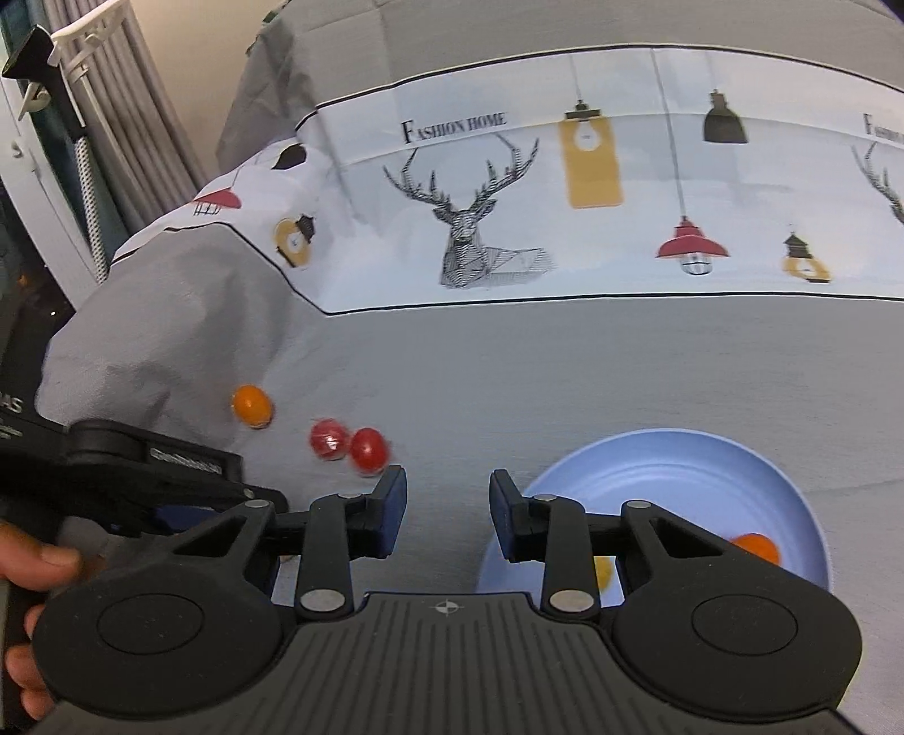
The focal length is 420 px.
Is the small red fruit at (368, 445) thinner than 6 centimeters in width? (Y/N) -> Y.
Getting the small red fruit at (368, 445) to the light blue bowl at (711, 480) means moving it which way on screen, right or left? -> right
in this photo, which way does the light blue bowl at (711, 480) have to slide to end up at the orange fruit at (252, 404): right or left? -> left
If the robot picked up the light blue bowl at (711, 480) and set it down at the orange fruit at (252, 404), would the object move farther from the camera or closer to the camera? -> farther
